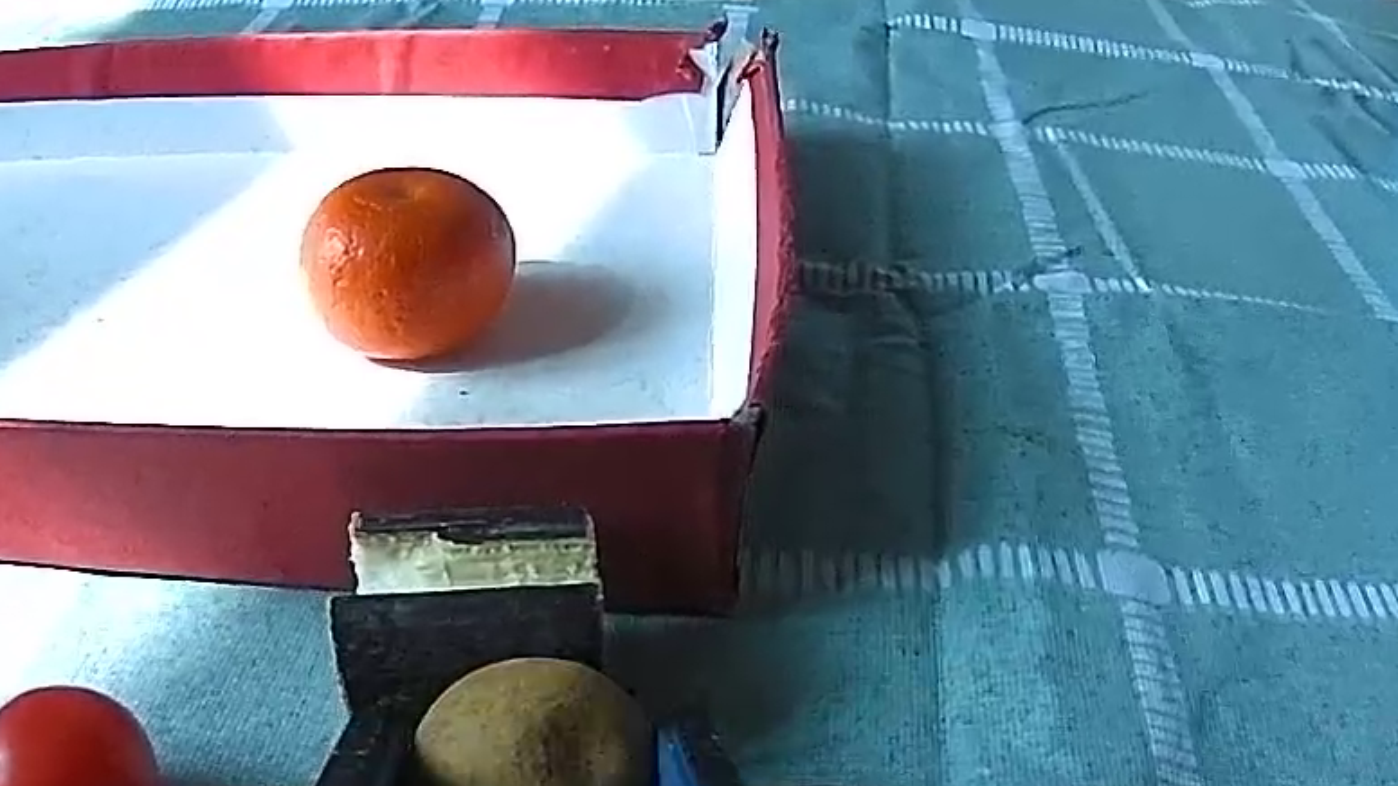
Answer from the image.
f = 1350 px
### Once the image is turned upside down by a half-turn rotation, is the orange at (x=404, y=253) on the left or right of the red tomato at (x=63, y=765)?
Left

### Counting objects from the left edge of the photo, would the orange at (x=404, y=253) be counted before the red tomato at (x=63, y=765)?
No

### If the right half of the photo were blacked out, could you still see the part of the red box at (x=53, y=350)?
Yes

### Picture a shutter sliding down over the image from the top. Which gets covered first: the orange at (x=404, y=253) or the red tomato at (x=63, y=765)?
The orange

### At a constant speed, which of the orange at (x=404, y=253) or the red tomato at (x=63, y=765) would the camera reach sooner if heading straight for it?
The red tomato

